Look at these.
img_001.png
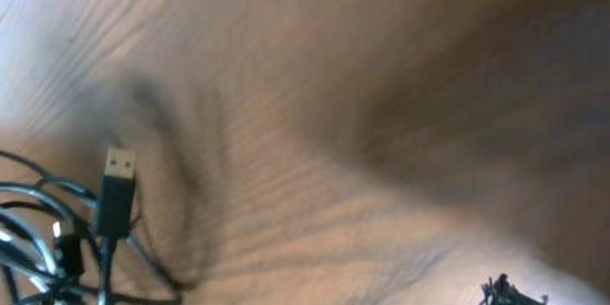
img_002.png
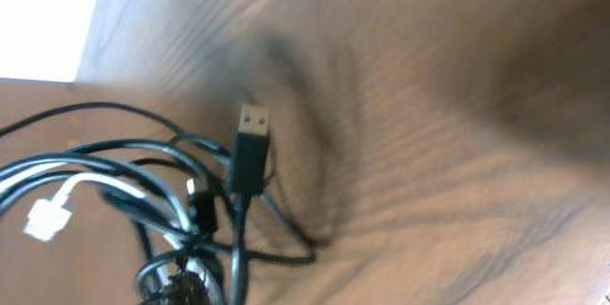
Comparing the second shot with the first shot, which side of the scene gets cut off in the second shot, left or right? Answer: right
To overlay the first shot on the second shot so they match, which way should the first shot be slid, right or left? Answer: right
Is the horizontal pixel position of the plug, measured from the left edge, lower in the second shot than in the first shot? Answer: no
